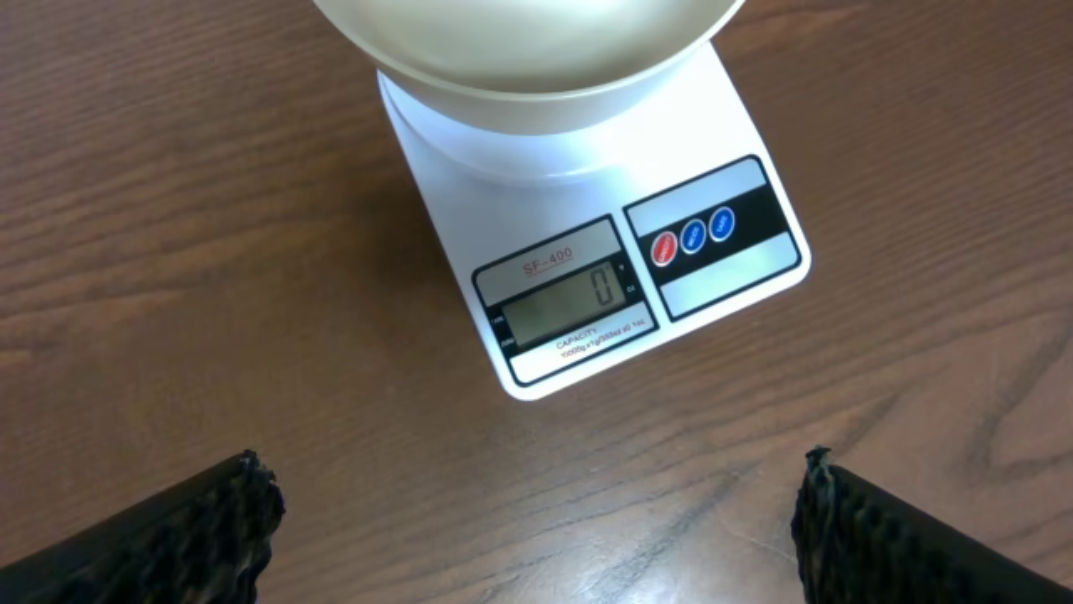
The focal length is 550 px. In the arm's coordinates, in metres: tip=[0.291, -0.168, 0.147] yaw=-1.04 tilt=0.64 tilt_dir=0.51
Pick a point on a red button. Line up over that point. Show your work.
Red button: at (664, 245)
Where the gripper would land: (532, 441)
Error right in the image ≈ 0.057 m
Error up in the image ≈ 0.086 m
Image right, in the arm's axes = (cos(yaw), sin(yaw)) = (cos(-1.04), sin(-1.04)) = (0.506, -0.862)
Image up, in the arm's axes = (-sin(yaw), cos(yaw)) = (0.862, 0.506)
Move = error right × image right + error up × image up = 0.057 × (0.506, -0.862) + 0.086 × (0.862, 0.506) = (0.103, -0.006) m
New position = tip + move = (0.291, -0.168) + (0.103, -0.006) = (0.394, -0.174) m
Distance to move = √(0.103² + (-0.006)²) = 0.103 m
Lined up to begin with (within 0.02 m)? 0.103 ≥ 0.02, so no
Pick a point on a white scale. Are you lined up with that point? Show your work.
White scale: at (621, 229)
Where the gripper would land: (532, 441)
Error right in the image ≈ 0.038 m
Error up in the image ≈ 0.092 m
Image right, in the arm's axes = (cos(yaw), sin(yaw)) = (cos(-1.04), sin(-1.04)) = (0.506, -0.862)
Image up, in the arm's axes = (-sin(yaw), cos(yaw)) = (0.862, 0.506)
Move = error right × image right + error up × image up = 0.038 × (0.506, -0.862) + 0.092 × (0.862, 0.506) = (0.099, 0.014) m
New position = tip + move = (0.291, -0.168) + (0.099, 0.014) = (0.390, -0.154) m
Distance to move = √(0.099² + 0.014²) = 0.100 m
Lined up (within 0.02 m)? 0.100 ≥ 0.02, so no
